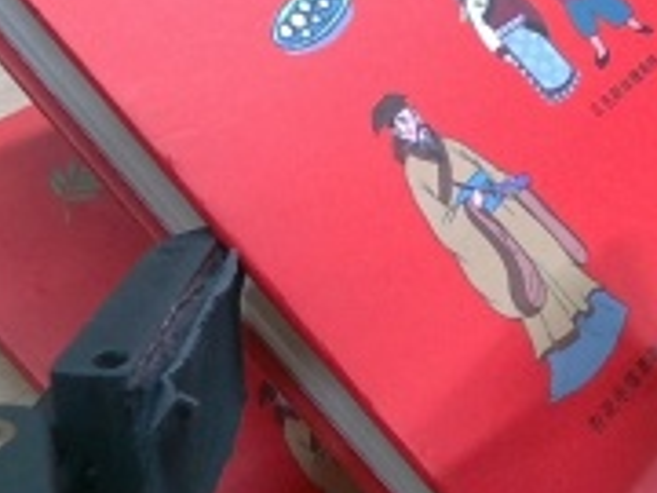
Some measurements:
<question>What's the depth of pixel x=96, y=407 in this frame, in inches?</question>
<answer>It's roughly 2.6 inches from the lens.</answer>
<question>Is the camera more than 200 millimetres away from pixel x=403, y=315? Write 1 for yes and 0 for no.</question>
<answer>0</answer>
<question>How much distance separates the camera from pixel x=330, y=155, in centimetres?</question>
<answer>Roughly 9.4 centimetres.</answer>
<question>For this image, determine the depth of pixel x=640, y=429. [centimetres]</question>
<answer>Pixel x=640, y=429 sits about 9.2 centimetres away.</answer>
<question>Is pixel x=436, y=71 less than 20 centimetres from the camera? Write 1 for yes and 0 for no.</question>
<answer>1</answer>
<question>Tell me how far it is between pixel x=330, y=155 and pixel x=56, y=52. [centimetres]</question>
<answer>It comes to 3.5 centimetres.</answer>
